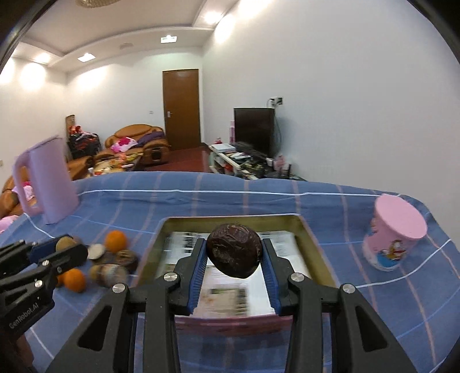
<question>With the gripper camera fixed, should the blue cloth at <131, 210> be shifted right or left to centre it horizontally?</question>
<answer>right</answer>
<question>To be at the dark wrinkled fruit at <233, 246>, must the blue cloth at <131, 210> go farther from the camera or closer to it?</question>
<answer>closer</answer>
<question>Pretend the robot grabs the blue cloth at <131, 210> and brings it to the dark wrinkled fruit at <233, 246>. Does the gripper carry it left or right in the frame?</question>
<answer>right</answer>
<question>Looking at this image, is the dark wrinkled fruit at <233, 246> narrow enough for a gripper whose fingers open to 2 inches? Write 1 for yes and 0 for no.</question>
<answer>1</answer>
